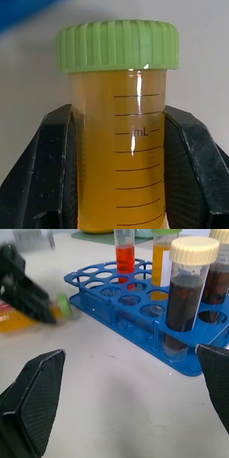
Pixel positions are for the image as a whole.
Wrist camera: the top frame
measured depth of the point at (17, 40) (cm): 12
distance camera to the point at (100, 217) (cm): 9
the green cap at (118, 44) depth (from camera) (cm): 8
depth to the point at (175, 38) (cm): 9
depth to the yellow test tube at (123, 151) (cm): 8
